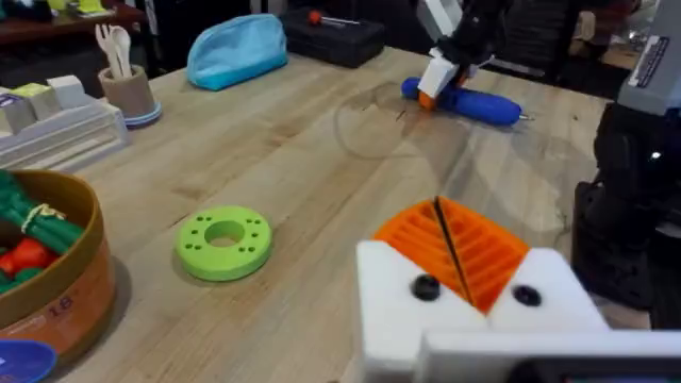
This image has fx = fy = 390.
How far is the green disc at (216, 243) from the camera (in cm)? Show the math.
Actual size ≈ 8.5 cm
Endpoints: (177, 243), (270, 243)
Apparent size = 270 - 177 = 93 px
Depth = focal length * actual size / apparent size = 390 * 8.5 / 93 = 35.6 cm
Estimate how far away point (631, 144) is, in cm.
34.6
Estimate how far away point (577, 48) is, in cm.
149.8
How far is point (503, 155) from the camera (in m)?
0.574
